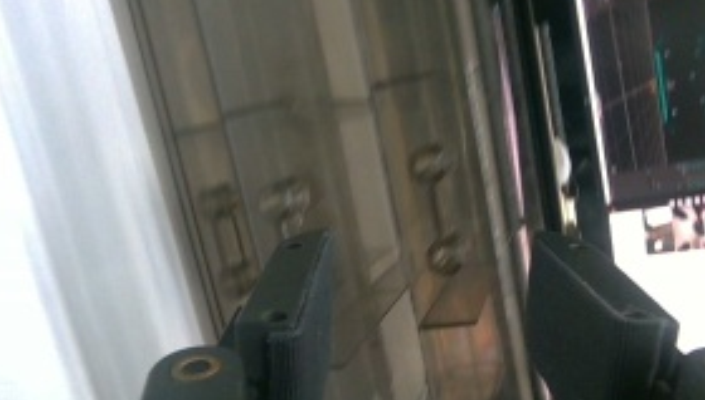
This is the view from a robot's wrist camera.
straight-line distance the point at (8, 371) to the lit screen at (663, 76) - 1565 mm.
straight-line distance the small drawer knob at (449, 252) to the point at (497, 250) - 12 mm.
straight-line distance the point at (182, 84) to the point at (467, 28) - 93 mm.
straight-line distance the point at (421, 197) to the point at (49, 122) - 95 mm.
